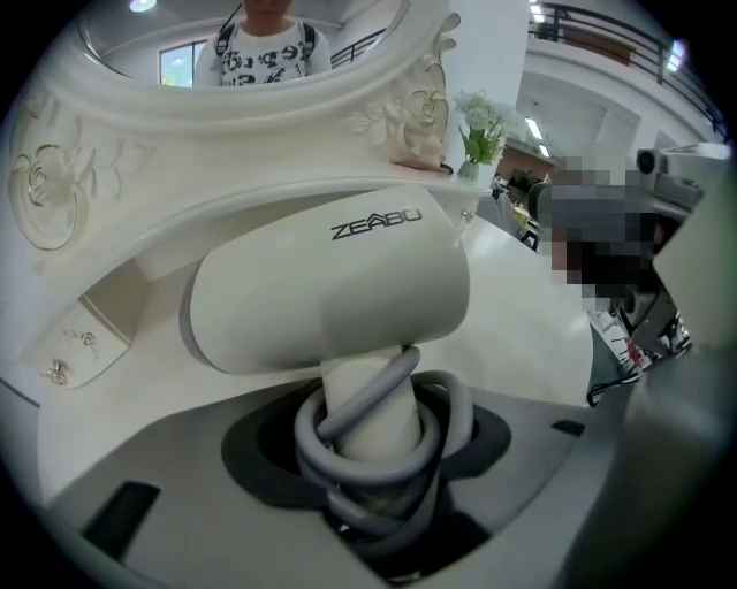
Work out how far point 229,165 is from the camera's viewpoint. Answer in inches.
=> Approx. 5.5 in.
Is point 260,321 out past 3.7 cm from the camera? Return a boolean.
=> True
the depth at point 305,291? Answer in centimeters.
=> Approx. 6.1 cm.
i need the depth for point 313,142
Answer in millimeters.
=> Approx. 178 mm.
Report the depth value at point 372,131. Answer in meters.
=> Approx. 0.204 m.
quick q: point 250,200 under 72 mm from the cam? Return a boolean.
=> False
